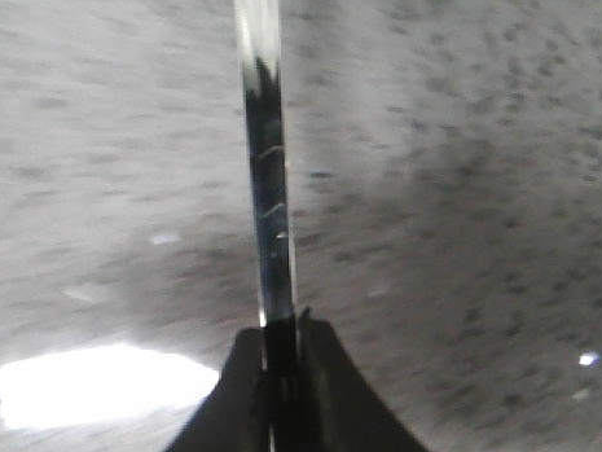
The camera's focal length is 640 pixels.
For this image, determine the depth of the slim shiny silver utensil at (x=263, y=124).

Approximately 9.6 cm.

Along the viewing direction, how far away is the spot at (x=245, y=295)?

Approximately 14.7 cm.

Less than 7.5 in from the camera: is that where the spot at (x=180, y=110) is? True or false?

True.

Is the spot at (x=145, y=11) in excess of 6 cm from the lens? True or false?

True.

